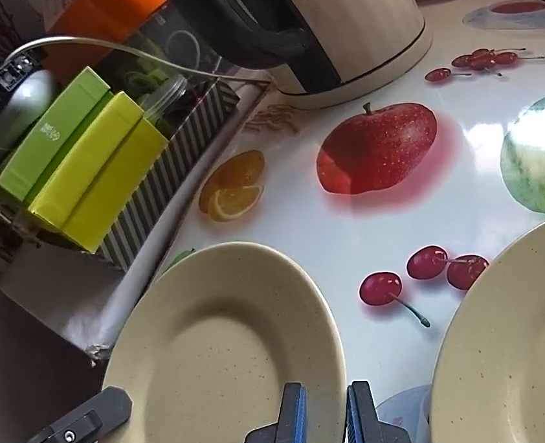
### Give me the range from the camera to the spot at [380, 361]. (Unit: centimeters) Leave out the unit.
15.8

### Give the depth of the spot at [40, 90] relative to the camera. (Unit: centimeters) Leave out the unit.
37.8

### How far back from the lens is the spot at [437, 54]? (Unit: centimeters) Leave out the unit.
27.7

